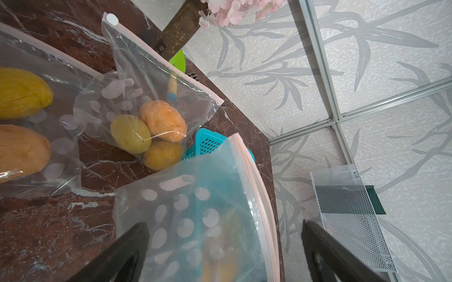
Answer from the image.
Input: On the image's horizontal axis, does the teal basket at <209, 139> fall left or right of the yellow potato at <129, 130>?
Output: right
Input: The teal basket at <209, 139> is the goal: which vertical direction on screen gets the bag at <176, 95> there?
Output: down
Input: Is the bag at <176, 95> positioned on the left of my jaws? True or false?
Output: True.
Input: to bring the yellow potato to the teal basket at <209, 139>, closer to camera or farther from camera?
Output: farther
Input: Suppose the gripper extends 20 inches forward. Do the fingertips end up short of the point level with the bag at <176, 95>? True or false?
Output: False.
